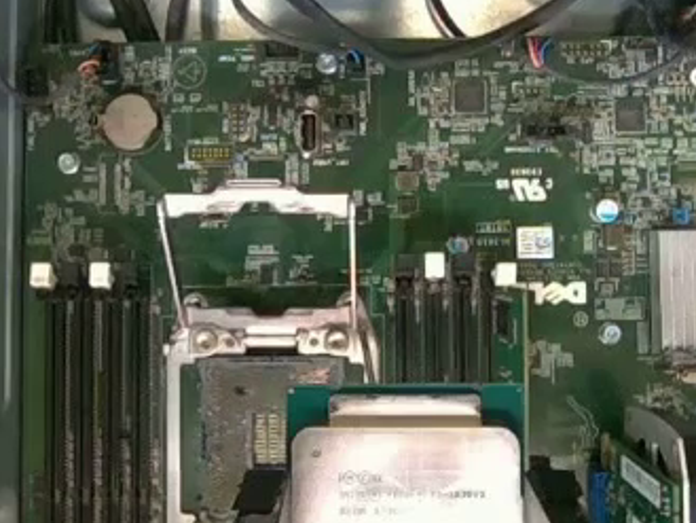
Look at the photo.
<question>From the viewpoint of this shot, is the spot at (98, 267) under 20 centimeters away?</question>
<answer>no</answer>
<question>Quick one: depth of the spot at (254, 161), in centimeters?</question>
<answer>30.3 centimeters</answer>
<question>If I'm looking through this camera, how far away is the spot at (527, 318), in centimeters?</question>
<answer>30.3 centimeters</answer>
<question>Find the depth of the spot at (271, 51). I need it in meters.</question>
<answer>0.298 meters</answer>
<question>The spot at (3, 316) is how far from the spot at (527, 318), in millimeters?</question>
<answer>184 millimeters</answer>
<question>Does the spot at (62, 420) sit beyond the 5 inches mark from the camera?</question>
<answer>yes</answer>
